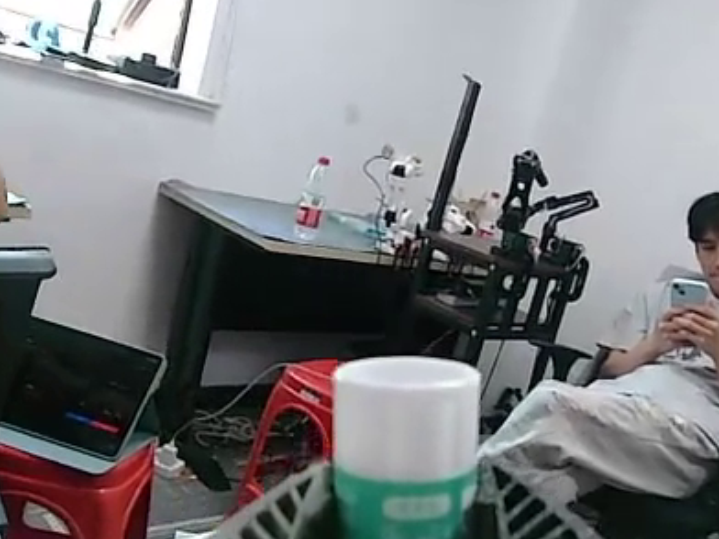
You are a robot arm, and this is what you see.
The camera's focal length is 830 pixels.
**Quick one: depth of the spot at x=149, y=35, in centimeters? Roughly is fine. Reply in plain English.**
Somewhere near 250 cm.

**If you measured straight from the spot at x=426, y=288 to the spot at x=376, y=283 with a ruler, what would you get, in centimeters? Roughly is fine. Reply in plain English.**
~44 cm

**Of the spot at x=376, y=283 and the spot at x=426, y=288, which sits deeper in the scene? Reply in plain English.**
Probably the spot at x=376, y=283.

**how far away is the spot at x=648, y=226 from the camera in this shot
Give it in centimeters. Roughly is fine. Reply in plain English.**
Estimated at 290 cm.

